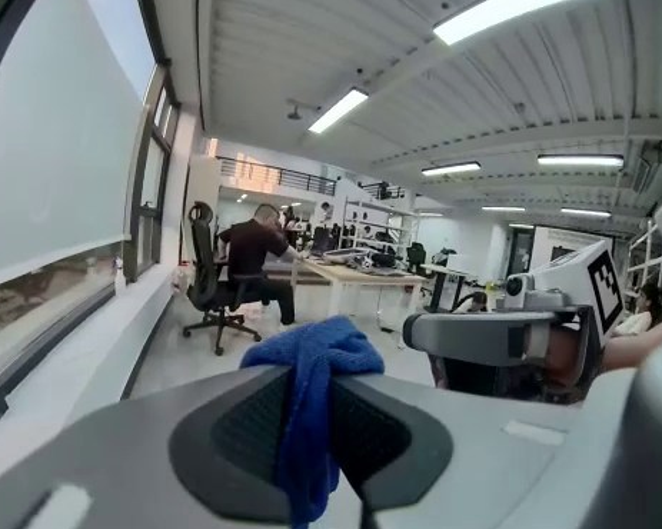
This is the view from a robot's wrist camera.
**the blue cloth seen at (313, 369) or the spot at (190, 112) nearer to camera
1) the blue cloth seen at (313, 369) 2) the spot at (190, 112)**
1) the blue cloth seen at (313, 369)

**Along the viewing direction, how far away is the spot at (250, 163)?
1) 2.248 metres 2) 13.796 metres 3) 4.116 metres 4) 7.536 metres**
3) 4.116 metres

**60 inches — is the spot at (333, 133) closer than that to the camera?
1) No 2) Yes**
1) No

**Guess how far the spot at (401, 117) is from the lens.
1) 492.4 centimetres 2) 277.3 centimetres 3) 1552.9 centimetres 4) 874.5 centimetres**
2) 277.3 centimetres

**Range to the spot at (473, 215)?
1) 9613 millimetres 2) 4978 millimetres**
2) 4978 millimetres

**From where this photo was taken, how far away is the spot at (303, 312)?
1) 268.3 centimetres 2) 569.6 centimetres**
1) 268.3 centimetres

